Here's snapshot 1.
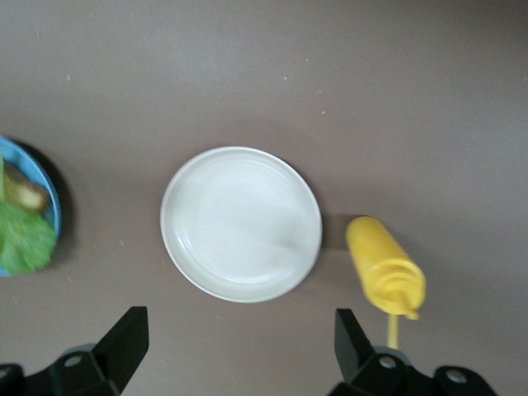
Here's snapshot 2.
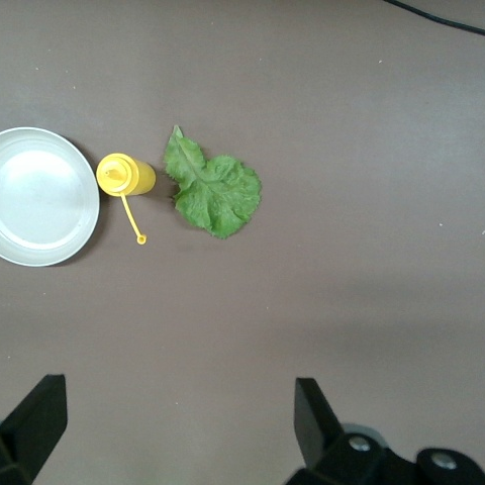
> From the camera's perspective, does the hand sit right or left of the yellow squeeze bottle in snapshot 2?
Right
